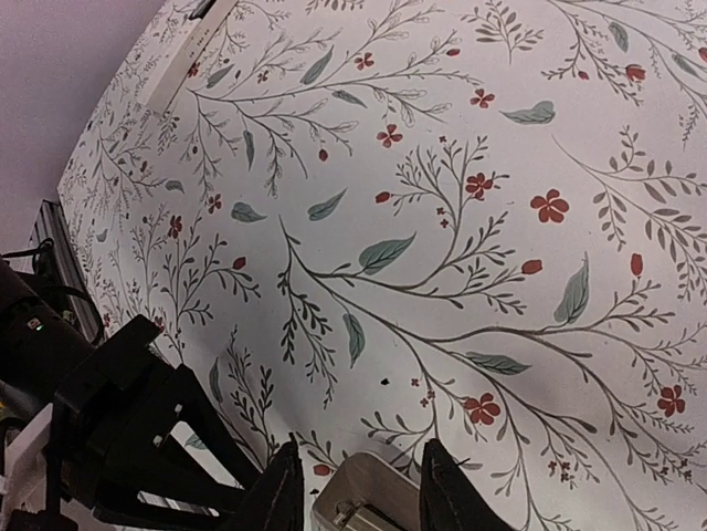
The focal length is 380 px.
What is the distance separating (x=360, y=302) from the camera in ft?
0.617

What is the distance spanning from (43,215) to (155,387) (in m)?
0.536

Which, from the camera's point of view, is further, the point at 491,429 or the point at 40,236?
the point at 40,236

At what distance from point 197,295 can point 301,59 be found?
7.18 inches

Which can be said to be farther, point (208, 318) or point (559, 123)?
point (208, 318)

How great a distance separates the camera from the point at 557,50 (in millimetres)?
162

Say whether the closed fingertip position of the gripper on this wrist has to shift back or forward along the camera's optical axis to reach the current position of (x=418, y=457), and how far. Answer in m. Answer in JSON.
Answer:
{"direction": "forward", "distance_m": 0.067}

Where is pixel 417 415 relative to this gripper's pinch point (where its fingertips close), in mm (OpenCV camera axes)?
(27, 19, 71)

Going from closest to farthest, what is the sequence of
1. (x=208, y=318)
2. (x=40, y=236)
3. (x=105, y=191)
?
1. (x=208, y=318)
2. (x=105, y=191)
3. (x=40, y=236)

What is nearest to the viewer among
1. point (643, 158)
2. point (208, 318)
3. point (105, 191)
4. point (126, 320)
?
point (643, 158)

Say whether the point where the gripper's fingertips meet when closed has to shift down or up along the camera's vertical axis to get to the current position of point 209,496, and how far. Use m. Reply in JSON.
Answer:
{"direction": "down", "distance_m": 0.045}

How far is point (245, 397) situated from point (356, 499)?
0.096 meters

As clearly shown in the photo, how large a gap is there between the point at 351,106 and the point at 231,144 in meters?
0.098

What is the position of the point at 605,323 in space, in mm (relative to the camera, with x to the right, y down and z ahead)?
(107, 26, 135)

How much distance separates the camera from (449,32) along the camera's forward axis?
193mm

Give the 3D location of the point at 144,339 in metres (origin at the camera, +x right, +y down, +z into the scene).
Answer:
(-0.092, 0.033, 0.145)

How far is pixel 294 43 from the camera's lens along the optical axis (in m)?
0.250

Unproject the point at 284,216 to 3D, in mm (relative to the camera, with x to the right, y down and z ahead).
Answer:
(-42, -28, 220)

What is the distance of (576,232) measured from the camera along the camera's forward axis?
0.147 meters

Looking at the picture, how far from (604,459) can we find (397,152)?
18.2 cm

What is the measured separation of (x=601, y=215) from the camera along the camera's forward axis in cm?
14.3

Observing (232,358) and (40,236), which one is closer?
(232,358)

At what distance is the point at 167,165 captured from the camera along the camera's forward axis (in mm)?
292

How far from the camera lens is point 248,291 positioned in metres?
0.222

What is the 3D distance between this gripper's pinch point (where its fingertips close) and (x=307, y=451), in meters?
0.109

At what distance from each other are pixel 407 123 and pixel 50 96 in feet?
1.782

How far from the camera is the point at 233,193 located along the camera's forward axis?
0.802ft
